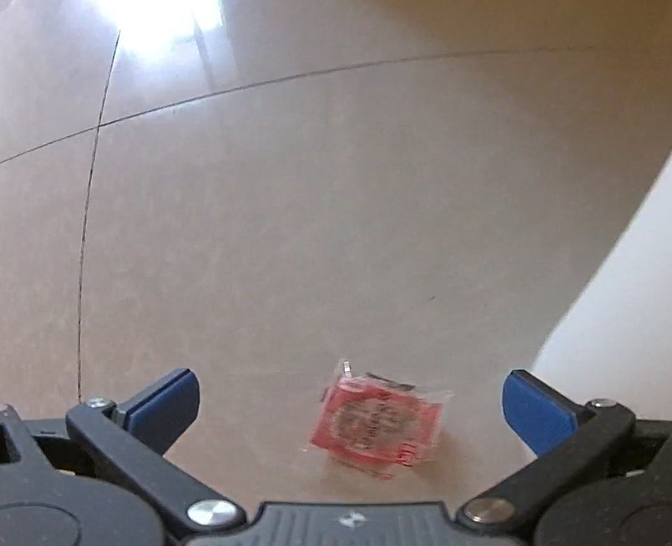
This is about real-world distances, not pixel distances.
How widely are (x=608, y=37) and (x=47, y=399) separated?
84.3 cm

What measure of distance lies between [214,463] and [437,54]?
0.515 metres

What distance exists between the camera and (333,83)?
0.512 m

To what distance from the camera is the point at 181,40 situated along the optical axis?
1.933 feet

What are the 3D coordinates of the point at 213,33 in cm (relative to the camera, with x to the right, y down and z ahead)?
(-18.1, -34.2, 58.8)

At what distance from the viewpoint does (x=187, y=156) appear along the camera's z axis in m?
0.489

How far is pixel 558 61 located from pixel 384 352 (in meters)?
0.447

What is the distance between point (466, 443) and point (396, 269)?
0.528 feet

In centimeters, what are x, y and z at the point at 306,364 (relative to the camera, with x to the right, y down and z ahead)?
(-2.5, 7.5, 37.6)

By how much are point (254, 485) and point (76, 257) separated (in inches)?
12.41

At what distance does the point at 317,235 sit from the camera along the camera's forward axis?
42.7 cm

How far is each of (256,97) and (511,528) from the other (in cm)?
53.3

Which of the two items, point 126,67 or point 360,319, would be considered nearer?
point 360,319

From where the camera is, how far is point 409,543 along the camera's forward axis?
0.055m

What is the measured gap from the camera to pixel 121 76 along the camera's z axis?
572 millimetres

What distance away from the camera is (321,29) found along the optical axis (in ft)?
1.859

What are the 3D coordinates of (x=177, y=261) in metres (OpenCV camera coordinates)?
(-0.153, -0.010, 0.431)

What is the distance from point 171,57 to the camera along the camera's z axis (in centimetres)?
57.5

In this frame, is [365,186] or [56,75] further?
[56,75]

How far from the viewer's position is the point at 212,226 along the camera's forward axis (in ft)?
1.457

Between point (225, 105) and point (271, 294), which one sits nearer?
point (271, 294)
